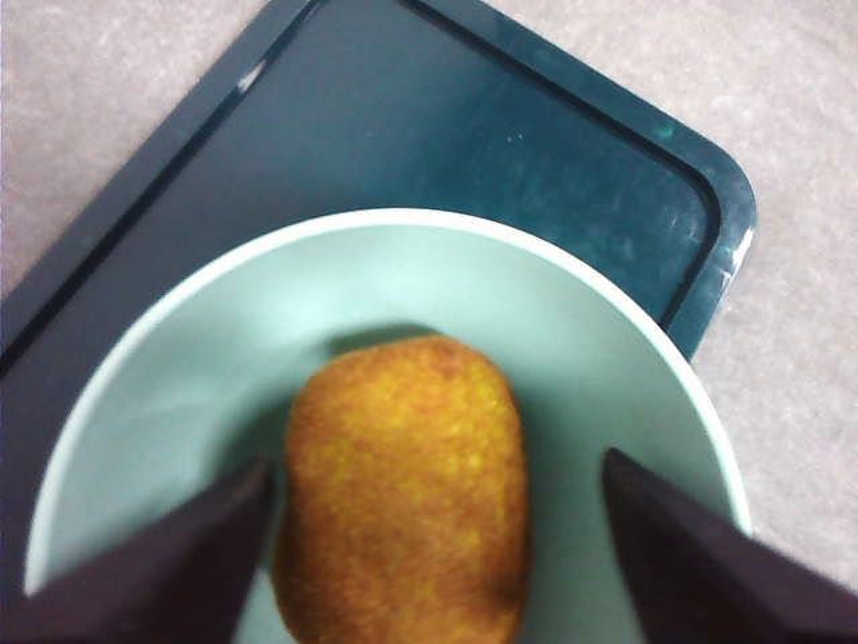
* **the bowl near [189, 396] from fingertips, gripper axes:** left by 5.3 cm, up by 1.2 cm and forward by 0.9 cm
